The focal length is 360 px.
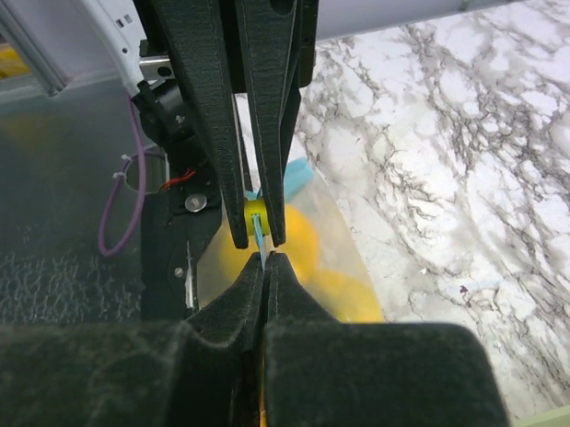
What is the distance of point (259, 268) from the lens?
121 millimetres

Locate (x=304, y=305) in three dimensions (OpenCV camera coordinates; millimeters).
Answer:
(5, 23, 89)

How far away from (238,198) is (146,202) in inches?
16.75

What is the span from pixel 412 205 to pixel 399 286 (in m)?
0.11

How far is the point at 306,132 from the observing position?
1.820ft

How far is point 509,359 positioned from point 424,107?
373 mm

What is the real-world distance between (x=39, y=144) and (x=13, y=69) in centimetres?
25.3

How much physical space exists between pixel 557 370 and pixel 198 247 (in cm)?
40.9

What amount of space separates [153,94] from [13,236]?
0.996 feet

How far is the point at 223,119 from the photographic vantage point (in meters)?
0.12

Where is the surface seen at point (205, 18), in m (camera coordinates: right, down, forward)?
(-0.023, -0.057, 0.106)

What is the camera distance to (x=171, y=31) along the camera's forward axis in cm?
10.6

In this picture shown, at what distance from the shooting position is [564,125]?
1.674 feet

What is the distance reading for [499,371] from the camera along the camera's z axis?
0.35 m

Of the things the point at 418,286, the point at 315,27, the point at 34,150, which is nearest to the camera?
the point at 315,27

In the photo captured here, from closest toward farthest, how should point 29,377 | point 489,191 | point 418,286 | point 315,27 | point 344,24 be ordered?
point 29,377 < point 315,27 < point 418,286 < point 489,191 < point 344,24

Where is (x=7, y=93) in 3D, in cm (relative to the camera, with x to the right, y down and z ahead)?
(-53.6, -23.3, 69.4)

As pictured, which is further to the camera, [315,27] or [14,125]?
[14,125]

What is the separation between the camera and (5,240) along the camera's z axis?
1.646ft

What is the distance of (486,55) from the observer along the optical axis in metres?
0.61

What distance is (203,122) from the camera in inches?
4.56

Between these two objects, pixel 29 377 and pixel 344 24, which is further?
pixel 344 24

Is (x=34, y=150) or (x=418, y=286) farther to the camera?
(x=34, y=150)
